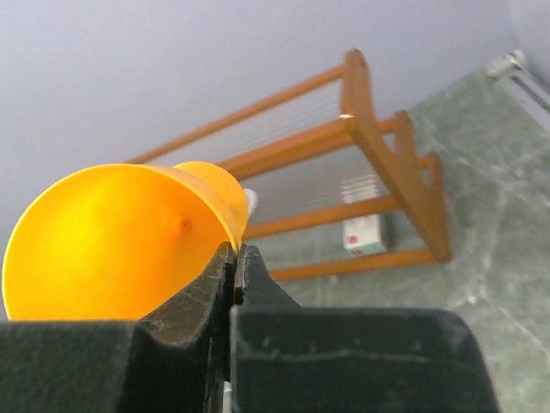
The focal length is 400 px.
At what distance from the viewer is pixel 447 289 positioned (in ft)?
1.761

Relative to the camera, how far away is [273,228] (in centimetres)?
55.5

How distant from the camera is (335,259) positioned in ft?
2.179

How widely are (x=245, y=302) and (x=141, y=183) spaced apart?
0.098 m

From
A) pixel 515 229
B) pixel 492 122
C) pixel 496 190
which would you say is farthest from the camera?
pixel 492 122

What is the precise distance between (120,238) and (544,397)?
0.463m

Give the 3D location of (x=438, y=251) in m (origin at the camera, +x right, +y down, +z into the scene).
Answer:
(0.212, 0.059, 0.529)

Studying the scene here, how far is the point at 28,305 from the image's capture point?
143 millimetres

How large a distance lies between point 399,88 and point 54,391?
2.568 feet

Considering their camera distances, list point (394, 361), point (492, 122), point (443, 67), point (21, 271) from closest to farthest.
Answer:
point (394, 361) < point (21, 271) < point (492, 122) < point (443, 67)

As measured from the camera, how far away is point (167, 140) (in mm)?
758

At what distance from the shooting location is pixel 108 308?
0.165 m

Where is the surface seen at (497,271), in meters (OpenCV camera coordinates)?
(0.280, 0.082, 0.514)

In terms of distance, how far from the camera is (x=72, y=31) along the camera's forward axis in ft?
1.965

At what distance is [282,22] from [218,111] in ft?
0.631

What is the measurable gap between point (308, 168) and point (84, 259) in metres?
0.464

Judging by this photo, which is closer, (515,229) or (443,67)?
(515,229)

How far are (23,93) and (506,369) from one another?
81.0 cm

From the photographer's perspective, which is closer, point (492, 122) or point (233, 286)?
point (233, 286)

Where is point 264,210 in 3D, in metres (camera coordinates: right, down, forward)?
(-0.016, 0.005, 0.598)

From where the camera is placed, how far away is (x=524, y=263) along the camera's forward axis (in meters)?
0.502

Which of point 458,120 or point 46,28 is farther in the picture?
point 458,120

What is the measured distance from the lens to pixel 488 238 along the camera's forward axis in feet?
1.782
